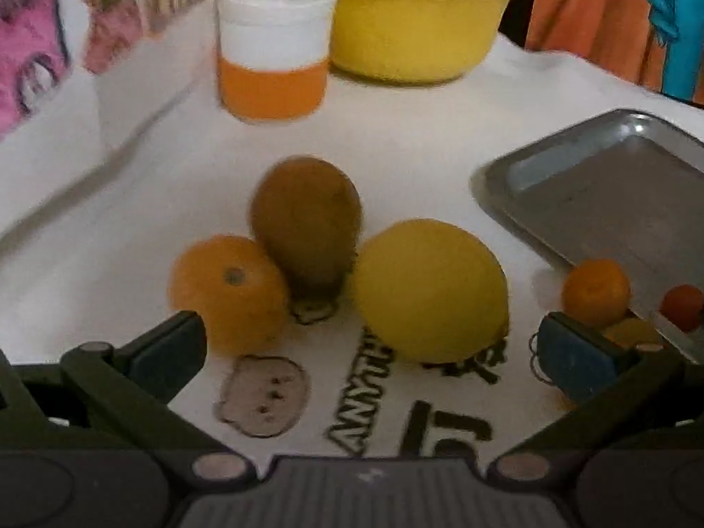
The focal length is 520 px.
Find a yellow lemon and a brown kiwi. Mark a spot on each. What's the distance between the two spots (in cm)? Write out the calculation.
Yellow lemon: pixel (427, 284), depth ≈ 18.3 cm
Brown kiwi: pixel (306, 212), depth ≈ 21.1 cm
Offset in the image plane ≈ 5.3 cm
Depth offset = 21.1 - 18.3 = 2.8 cm
Total distance = √(offset in the image plane² + depth offset²) = √(5.3² + 2.8²) = 6.0 cm
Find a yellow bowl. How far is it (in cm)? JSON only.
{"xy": [396, 29], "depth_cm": 37.8}
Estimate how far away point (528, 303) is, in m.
0.24
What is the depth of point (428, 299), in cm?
18.2
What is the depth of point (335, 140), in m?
0.35
